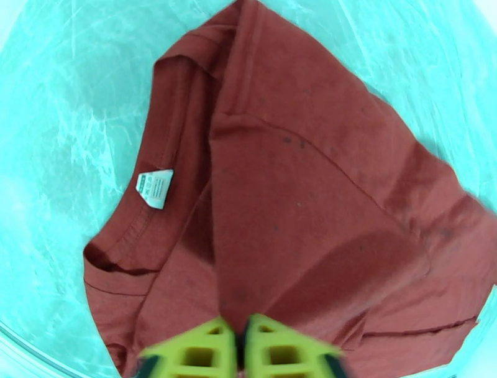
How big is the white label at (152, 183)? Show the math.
Physical size ~ 2.2 cm
Edges: (147, 204), (156, 171)
Size in pixels = sqrt((156 - 147)**2 + (204 - 171)**2) = 34 px
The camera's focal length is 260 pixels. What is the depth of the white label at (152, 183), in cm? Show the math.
Depth = focal length * physical size / size in pixels = 260 * 2.2 / 34 = 16.8 cm
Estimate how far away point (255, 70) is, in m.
0.156
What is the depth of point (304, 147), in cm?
17.7
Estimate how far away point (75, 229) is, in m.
0.169
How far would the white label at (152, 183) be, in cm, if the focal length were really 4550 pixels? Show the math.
Depth = focal length * physical size / size in pixels = 4550 * 2.2 / 34 = 294.4 cm
